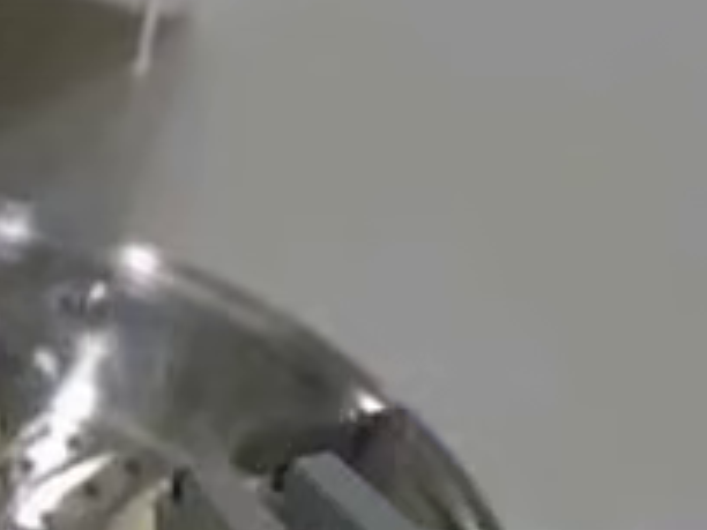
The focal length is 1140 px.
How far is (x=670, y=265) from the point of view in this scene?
550 millimetres

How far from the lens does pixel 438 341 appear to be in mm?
668

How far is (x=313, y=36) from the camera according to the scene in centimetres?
80.2

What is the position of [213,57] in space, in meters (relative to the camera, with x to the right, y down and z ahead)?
(-0.103, -0.160, 0.894)

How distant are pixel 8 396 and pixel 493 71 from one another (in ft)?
1.07

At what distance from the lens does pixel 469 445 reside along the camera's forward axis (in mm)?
638

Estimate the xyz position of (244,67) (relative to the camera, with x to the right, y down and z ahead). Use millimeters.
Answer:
(-77, -148, 864)

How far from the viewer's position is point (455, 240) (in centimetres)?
66.9

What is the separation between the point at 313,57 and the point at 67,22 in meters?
0.38

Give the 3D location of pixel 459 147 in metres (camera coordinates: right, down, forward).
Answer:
(0.064, -0.071, 0.677)

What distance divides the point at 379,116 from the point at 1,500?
378 millimetres

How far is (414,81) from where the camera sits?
71.5cm

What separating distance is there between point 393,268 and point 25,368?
0.909ft

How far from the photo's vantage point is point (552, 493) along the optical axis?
588 mm

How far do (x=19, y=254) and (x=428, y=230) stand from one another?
28.7 cm

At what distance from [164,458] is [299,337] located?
76mm

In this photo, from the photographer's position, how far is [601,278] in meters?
0.58

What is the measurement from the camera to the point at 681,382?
536 millimetres
